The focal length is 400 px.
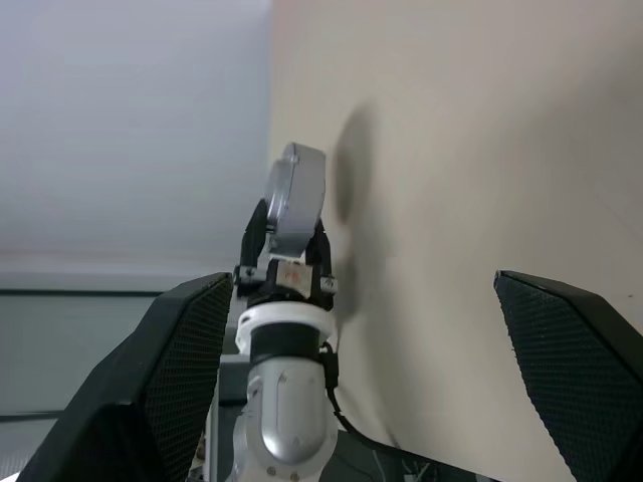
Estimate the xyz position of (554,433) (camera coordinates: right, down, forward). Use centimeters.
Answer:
(4.7, 3.8, 7.8)

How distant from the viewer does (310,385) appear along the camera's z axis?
246mm

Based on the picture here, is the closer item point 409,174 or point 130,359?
point 130,359

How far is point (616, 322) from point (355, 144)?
0.277 metres

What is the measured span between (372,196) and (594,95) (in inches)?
6.74

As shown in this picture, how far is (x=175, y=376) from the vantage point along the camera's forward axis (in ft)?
0.215

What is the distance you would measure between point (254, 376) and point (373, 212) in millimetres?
140

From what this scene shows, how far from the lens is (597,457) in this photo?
0.217ft

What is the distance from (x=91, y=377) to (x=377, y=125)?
0.264 m

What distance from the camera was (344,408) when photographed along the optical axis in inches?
13.82

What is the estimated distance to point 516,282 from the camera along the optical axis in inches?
3.60

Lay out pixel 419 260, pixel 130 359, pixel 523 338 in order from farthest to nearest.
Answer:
pixel 419 260
pixel 523 338
pixel 130 359

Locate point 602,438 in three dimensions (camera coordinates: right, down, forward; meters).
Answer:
(0.047, 0.032, 0.065)

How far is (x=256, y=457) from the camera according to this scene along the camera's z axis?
223 mm

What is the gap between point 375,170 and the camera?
0.292 m

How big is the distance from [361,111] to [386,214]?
0.095m

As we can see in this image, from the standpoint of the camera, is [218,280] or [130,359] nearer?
[130,359]

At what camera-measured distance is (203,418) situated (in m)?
0.079

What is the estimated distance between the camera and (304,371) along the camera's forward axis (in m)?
0.249

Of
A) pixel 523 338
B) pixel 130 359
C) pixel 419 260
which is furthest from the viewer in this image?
pixel 419 260

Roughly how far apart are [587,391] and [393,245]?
19.9cm

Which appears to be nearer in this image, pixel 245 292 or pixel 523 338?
pixel 523 338

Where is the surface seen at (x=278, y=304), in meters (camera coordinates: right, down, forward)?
(-0.024, 0.041, 0.260)
